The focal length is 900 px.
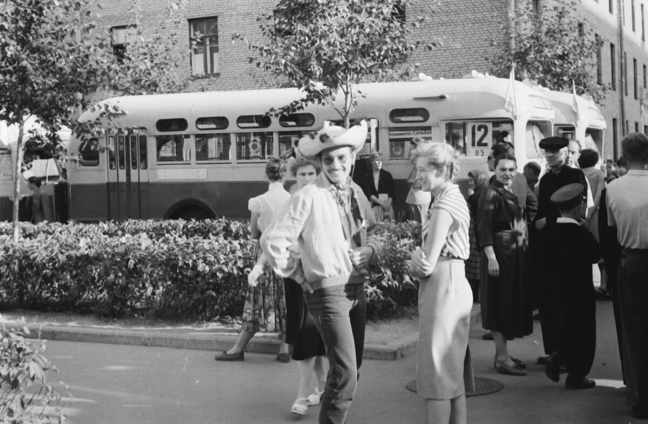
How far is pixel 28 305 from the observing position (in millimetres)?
10906

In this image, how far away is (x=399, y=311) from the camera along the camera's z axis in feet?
33.2

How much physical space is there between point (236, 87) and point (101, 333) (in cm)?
1931

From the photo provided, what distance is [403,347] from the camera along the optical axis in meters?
8.34

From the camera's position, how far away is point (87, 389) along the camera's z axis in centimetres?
736

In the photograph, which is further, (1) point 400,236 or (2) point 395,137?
(2) point 395,137

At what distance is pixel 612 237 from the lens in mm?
6555

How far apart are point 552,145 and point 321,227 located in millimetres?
3472

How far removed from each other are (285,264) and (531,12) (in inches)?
730

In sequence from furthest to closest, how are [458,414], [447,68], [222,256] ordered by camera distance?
1. [447,68]
2. [222,256]
3. [458,414]

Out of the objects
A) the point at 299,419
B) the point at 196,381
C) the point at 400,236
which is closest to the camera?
the point at 299,419

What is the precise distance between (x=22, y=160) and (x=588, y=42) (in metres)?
15.6

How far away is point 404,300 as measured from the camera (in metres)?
10.4

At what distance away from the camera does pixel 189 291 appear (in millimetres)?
9875

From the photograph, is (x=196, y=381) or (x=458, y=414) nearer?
(x=458, y=414)

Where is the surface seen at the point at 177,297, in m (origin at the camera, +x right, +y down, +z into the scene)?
(-1.61, 0.95, 9.90)

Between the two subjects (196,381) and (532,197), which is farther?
(532,197)

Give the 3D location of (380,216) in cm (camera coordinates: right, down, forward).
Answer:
(91, 7, 1452)

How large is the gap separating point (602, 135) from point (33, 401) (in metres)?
14.4

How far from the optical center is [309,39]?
14.6m

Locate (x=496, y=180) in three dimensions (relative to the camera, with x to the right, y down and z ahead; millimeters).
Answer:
(1513, -275, 7859)

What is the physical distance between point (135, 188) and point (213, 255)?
9.09 m

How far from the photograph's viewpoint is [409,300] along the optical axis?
1041cm
